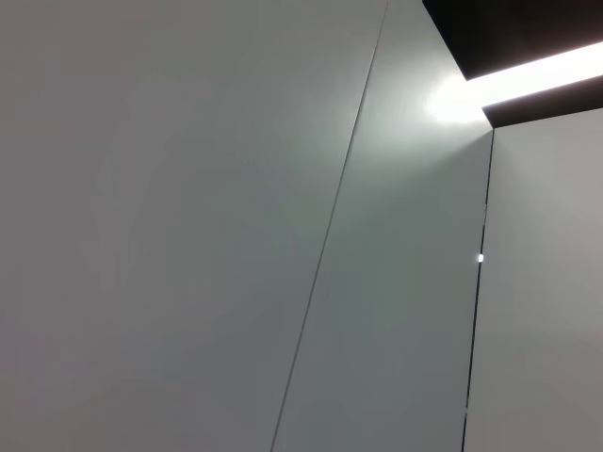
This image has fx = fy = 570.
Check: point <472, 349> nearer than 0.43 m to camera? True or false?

False

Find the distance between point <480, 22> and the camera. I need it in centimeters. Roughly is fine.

260 cm

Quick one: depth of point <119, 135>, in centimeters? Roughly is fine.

43 cm

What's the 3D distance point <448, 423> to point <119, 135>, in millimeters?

604 mm

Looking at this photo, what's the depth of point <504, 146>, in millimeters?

1092 mm

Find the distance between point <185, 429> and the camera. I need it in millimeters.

442 mm

